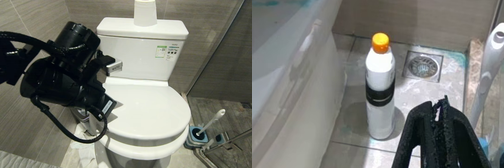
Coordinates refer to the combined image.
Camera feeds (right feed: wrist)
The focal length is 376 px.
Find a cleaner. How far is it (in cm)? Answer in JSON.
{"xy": [380, 86], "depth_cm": 73.9}
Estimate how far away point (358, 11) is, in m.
1.014
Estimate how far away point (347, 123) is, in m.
0.908
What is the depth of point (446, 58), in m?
1.051
